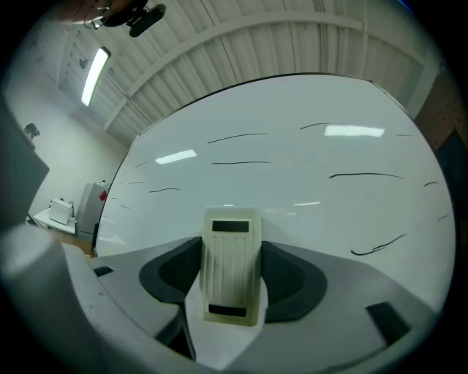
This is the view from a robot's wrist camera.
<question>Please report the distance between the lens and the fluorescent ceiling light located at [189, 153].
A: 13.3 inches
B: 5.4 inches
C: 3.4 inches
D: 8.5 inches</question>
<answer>D</answer>
